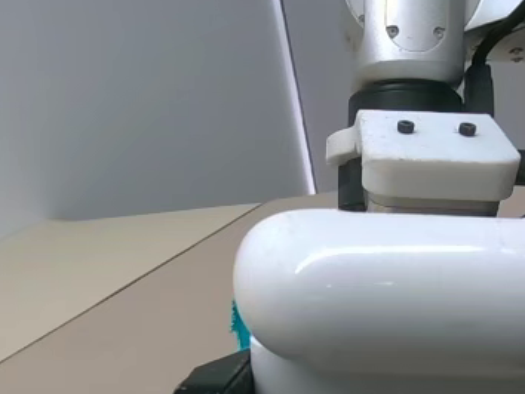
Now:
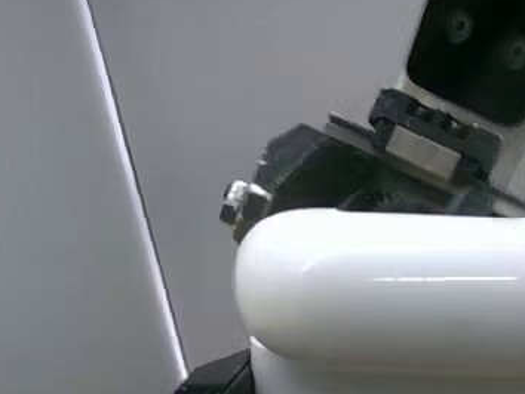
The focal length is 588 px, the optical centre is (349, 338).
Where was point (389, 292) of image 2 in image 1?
moved
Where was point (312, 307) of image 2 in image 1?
moved
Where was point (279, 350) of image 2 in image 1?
on the gripper
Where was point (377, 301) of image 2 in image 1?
moved
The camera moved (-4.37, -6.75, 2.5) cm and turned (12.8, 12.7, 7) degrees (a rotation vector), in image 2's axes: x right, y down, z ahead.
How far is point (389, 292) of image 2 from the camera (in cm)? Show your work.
Match in image 1: it moved, so can't triangulate
Depth ≈ 7.5 cm
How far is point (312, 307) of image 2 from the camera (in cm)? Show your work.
Match in image 1: it moved, so can't triangulate
Depth ≈ 7.5 cm
